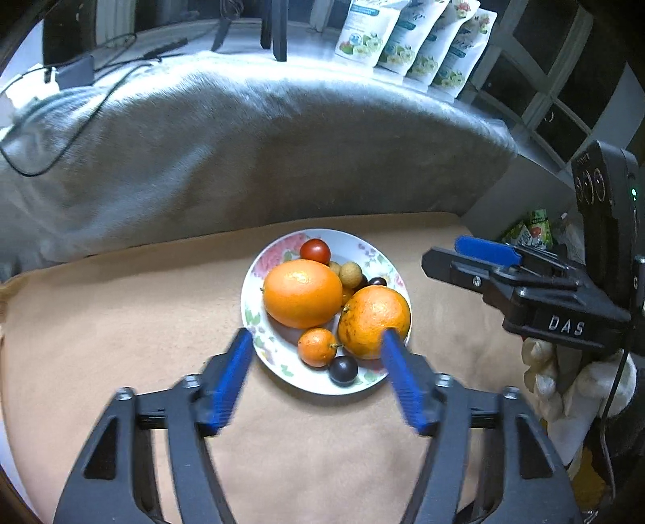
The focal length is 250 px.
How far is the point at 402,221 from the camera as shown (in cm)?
35.6

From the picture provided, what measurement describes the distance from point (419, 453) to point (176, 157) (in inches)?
14.82

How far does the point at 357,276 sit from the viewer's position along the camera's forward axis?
0.847 ft

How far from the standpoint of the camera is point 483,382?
26.1 centimetres

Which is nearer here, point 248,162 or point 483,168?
point 248,162

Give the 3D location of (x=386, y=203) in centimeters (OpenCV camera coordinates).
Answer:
(9.6, -8.9, 33.0)

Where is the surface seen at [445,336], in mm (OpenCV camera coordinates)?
(167, 90, 286)

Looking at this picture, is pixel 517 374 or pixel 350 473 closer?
pixel 350 473

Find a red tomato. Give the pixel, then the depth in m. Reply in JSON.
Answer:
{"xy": [314, 250], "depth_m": 0.256}

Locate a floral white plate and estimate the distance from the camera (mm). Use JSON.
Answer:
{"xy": [363, 246], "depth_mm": 292}

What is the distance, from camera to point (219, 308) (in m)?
0.244

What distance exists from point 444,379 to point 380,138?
23.2cm

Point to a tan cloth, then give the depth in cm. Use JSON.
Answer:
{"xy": [120, 322], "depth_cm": 20.4}

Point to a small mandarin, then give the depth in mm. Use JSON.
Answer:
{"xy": [316, 346], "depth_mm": 211}

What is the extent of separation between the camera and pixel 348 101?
0.592 ft

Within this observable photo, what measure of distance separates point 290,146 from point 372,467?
0.321 metres

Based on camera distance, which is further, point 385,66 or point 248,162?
point 385,66

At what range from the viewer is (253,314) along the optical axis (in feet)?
0.741

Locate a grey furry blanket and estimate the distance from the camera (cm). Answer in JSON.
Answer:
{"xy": [242, 154], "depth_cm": 18.6}

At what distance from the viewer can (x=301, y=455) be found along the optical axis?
18.7 centimetres

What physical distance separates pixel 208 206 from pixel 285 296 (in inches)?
4.47

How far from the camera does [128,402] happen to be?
57 mm
